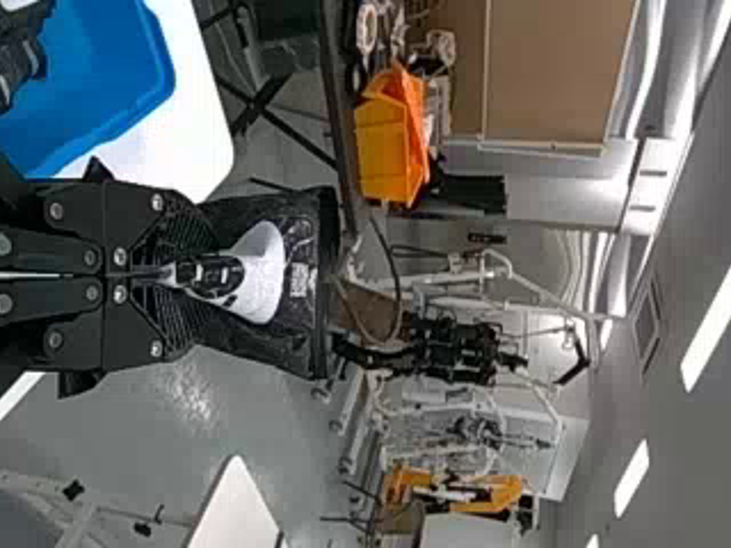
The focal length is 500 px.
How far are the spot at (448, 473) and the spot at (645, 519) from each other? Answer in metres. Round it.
1.80

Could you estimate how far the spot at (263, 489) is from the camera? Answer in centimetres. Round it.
286

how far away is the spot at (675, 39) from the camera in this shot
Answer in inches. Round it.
152

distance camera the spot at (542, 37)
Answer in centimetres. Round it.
314

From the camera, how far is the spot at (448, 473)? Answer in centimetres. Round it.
500

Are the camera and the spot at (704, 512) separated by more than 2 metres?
yes

